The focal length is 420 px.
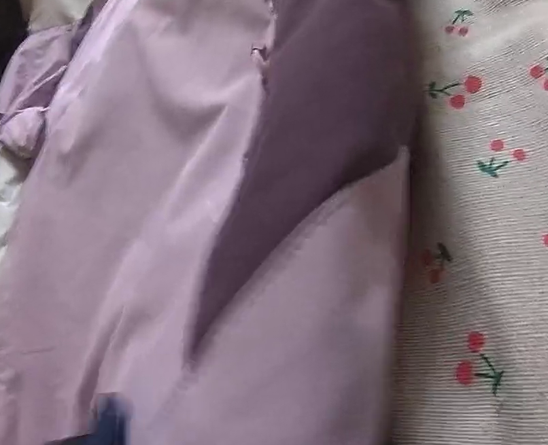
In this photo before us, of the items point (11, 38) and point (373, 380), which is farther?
point (11, 38)

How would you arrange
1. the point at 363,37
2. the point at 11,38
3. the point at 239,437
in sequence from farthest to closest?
the point at 11,38, the point at 363,37, the point at 239,437

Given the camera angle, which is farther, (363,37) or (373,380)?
(363,37)

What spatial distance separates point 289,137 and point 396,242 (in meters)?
0.035

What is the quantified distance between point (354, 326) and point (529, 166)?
61 millimetres

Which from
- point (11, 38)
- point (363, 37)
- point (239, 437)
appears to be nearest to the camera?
point (239, 437)

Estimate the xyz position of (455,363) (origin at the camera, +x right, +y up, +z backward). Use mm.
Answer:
(45, -32, -91)

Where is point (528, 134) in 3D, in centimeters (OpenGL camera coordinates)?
(6.6, 2.5, -9.3)

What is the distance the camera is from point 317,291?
0.084 m

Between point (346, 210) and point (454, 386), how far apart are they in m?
0.050

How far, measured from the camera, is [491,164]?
3.88 inches

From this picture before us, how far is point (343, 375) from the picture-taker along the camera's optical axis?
76mm

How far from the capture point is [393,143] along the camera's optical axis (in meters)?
0.098

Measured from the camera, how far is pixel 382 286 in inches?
3.38

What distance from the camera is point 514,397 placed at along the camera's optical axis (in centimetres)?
7.7

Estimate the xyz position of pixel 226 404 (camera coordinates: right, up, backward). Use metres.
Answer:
(-0.009, -0.037, -0.079)

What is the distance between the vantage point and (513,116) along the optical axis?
97 millimetres

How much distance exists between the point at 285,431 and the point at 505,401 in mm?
52

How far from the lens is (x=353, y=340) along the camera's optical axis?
0.080 m

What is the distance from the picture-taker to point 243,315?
8.7 cm

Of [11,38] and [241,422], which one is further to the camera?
[11,38]

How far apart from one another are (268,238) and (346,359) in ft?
0.107

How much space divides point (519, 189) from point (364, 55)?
5.1cm
